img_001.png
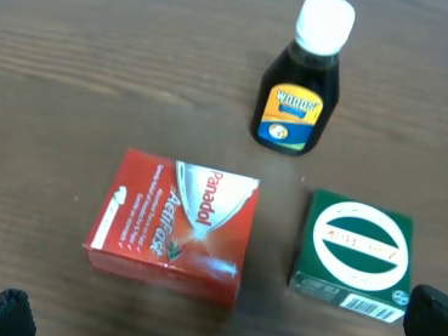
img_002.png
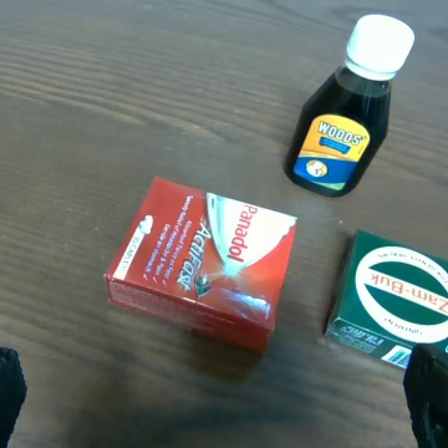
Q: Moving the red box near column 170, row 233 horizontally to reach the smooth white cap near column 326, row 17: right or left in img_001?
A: right
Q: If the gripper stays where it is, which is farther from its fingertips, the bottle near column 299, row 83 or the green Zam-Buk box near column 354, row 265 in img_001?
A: bottle
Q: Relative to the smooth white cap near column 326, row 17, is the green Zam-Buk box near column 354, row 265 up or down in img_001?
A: down
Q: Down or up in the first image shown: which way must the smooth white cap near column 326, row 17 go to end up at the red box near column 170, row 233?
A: down
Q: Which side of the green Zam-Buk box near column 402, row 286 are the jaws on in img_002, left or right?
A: left
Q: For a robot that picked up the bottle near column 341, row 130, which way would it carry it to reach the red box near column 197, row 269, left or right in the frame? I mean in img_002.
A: left
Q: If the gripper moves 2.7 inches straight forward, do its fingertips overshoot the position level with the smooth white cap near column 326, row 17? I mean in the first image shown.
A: No
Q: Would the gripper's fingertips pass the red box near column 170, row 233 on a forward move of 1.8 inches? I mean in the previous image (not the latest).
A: No
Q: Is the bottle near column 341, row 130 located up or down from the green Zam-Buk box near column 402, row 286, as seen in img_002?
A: up
